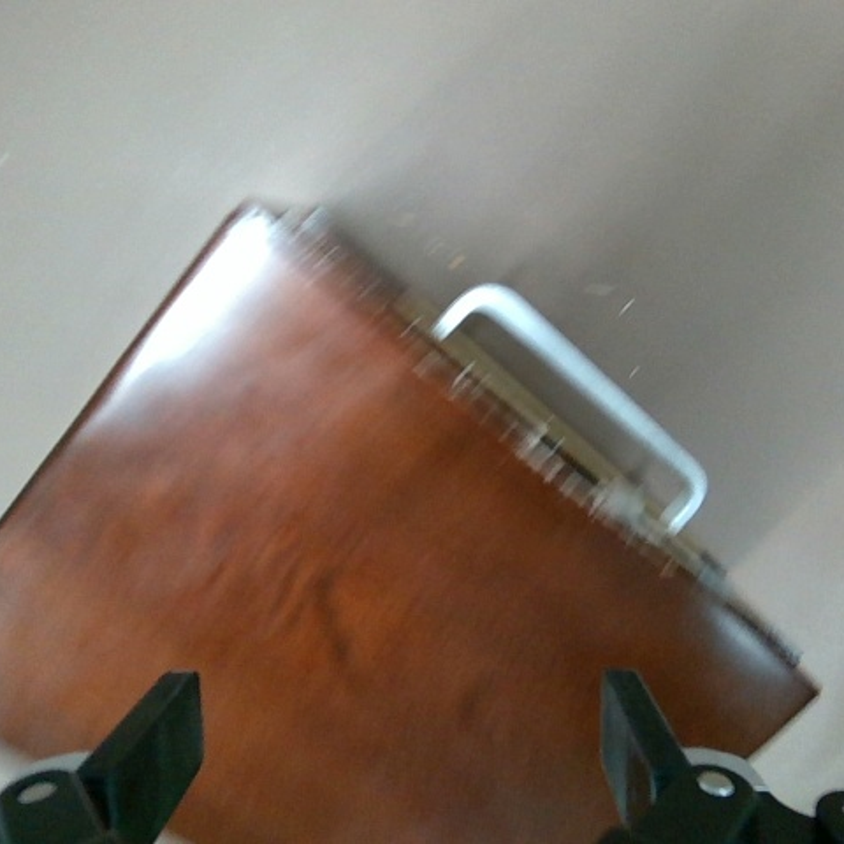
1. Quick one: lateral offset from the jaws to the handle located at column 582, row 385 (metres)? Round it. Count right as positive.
0.11
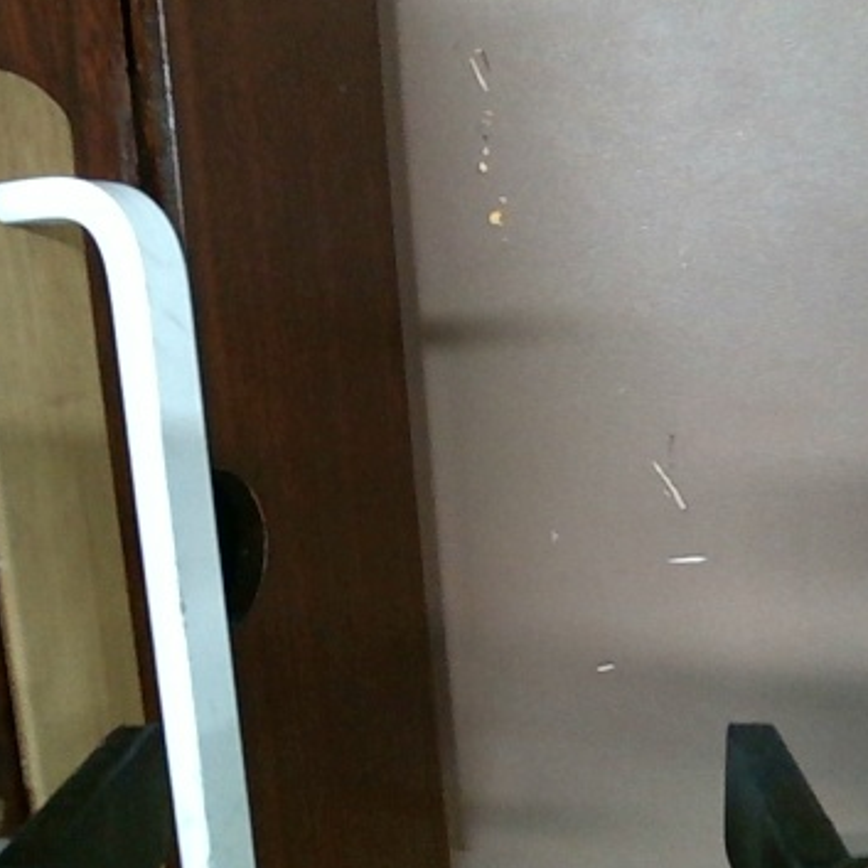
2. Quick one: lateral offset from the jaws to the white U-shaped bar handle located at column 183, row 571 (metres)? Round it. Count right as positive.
-0.05
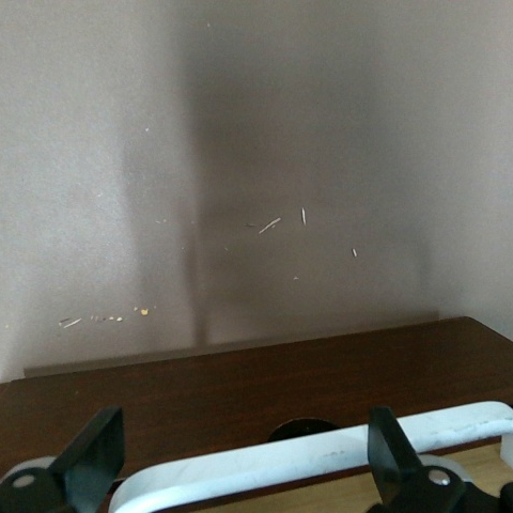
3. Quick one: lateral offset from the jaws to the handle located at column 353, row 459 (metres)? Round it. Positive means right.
0.04
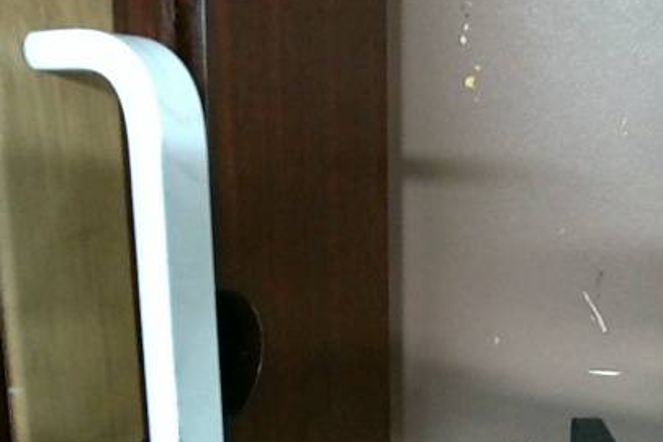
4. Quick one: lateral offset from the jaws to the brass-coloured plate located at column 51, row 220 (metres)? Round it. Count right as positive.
-0.07
